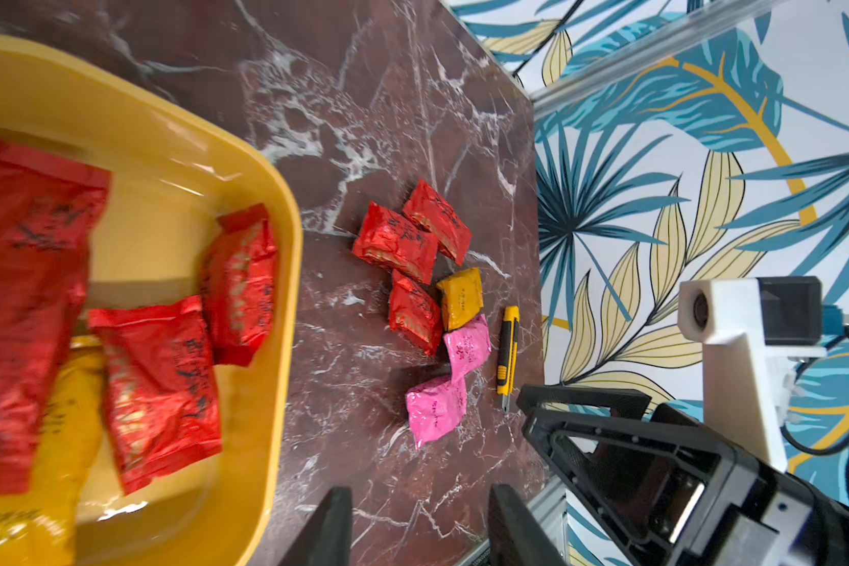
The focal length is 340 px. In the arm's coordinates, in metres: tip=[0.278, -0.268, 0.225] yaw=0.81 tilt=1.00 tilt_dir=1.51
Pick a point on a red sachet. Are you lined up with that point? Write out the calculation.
Red sachet: pixel (163, 405)
Going straight down, the gripper lands at: (196, 417)
Gap right in the picture ≈ -0.019 m
Gap up in the picture ≈ 0.010 m
Picture right, in the arm's axes = (cos(yaw), sin(yaw)) = (cos(0.81), sin(0.81)) = (0.689, 0.724)
Picture up, in the arm's axes = (-sin(yaw), cos(yaw)) = (-0.724, 0.689)
Move = gap right × picture right + gap up × picture up = -0.019 × (0.689, 0.724) + 0.010 × (-0.724, 0.689) = (-0.020, -0.007) m
Target = tip + move = (0.278, -0.268) + (-0.020, -0.007) = (0.258, -0.275) m
Distance to move = √((-0.020)² + (-0.007)²) = 0.021 m
Lined up (within 0.02 m)? 0.021 ≥ 0.02, so no
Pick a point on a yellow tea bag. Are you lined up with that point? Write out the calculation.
Yellow tea bag: pixel (459, 288)
Going straight down, the gripper lands at: (196, 417)
Gap right in the picture ≈ 0.264 m
Gap up in the picture ≈ 0.102 m
Picture right, in the arm's axes = (cos(yaw), sin(yaw)) = (cos(0.81), sin(0.81)) = (0.689, 0.724)
Picture up, in the arm's axes = (-sin(yaw), cos(yaw)) = (-0.724, 0.689)
Move = gap right × picture right + gap up × picture up = 0.264 × (0.689, 0.724) + 0.102 × (-0.724, 0.689) = (0.108, 0.261) m
Target = tip + move = (0.278, -0.268) + (0.108, 0.261) = (0.386, -0.007) m
Distance to move = √(0.108² + 0.261²) = 0.282 m
Lined up (within 0.02 m)? 0.282 ≥ 0.02, so no
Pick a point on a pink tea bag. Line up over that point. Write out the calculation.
Pink tea bag: pixel (439, 399)
Going straight down, the gripper lands at: (196, 417)
Gap right in the picture ≈ 0.225 m
Gap up in the picture ≈ -0.013 m (as if seen from straight overhead; perspective puts the point's pixel above the landing spot)
Picture right, in the arm's axes = (cos(yaw), sin(yaw)) = (cos(0.81), sin(0.81)) = (0.689, 0.724)
Picture up, in the arm's axes = (-sin(yaw), cos(yaw)) = (-0.724, 0.689)
Move = gap right × picture right + gap up × picture up = 0.225 × (0.689, 0.724) + (-0.013) × (-0.724, 0.689) = (0.164, 0.154) m
Target = tip + move = (0.278, -0.268) + (0.164, 0.154) = (0.442, -0.114) m
Distance to move = √(0.164² + 0.154²) = 0.225 m
Lined up to begin with (within 0.02 m)? 0.225 ≥ 0.02, so no
